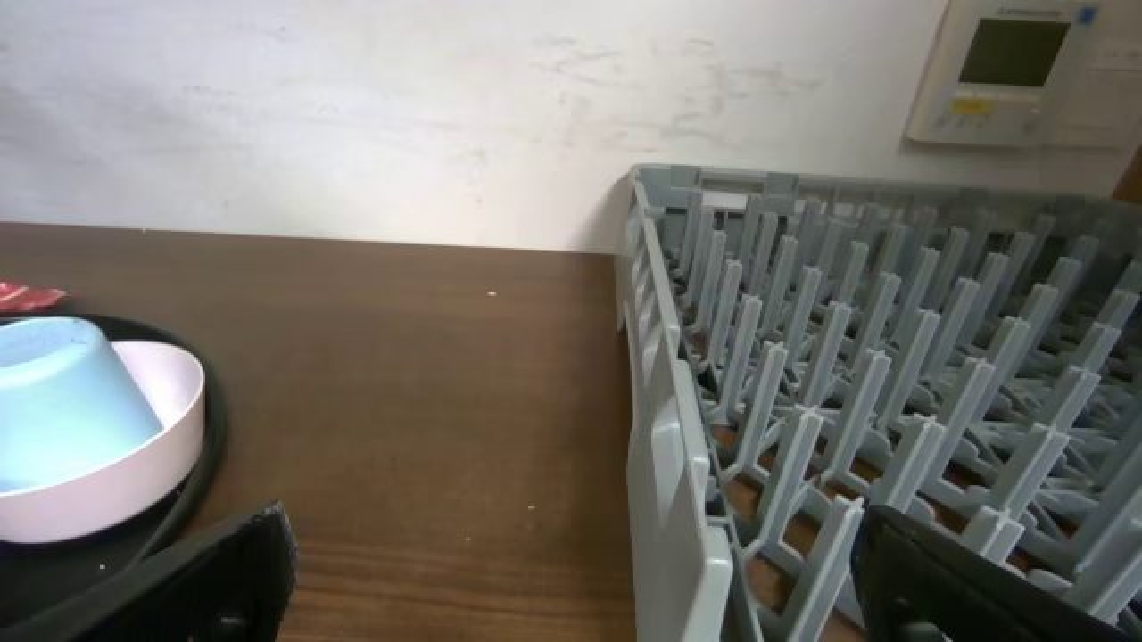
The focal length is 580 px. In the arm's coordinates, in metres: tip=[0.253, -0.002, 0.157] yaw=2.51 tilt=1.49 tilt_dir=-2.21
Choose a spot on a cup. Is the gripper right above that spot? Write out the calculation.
Cup: at (77, 416)
Where the gripper would land: below the picture
Offset right in the picture ~ -0.221 m
Offset up in the picture ~ 0.142 m
Picture right, in the arm's axes = (cos(yaw), sin(yaw)) = (cos(2.51), sin(2.51)) = (-0.807, 0.590)
Picture up, in the arm's axes = (-sin(yaw), cos(yaw)) = (-0.590, -0.807)
Move = offset right * picture right + offset up * picture up = -0.221 * (-0.807, 0.590) + 0.142 * (-0.590, -0.807) = (0.095, -0.245) m
Goal = tip + move = (0.253, -0.002) + (0.095, -0.245) = (0.348, -0.247) m
Length of the move = sqrt(0.095**2 + (-0.245)**2) = 0.263 m
Lined up (within 0.02 m)? 0.263 >= 0.02, so no
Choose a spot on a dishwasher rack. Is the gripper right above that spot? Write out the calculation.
Dishwasher rack: at (810, 411)
Where the gripper would land: below the picture
Offset right in the picture ~ 0.112 m
Offset up in the picture ~ 0.135 m
Picture right, in the arm's axes = (cos(yaw), sin(yaw)) = (cos(2.51), sin(2.51)) = (-0.807, 0.590)
Picture up, in the arm's axes = (-sin(yaw), cos(yaw)) = (-0.590, -0.807)
Move = offset right * picture right + offset up * picture up = 0.112 * (-0.807, 0.590) + 0.135 * (-0.590, -0.807) = (-0.170, -0.043) m
Goal = tip + move = (0.253, -0.002) + (-0.170, -0.043) = (0.083, -0.045) m
Length of the move = sqrt((-0.170)**2 + (-0.043)**2) = 0.175 m
Lined up (within 0.02 m)? 0.175 >= 0.02, so no
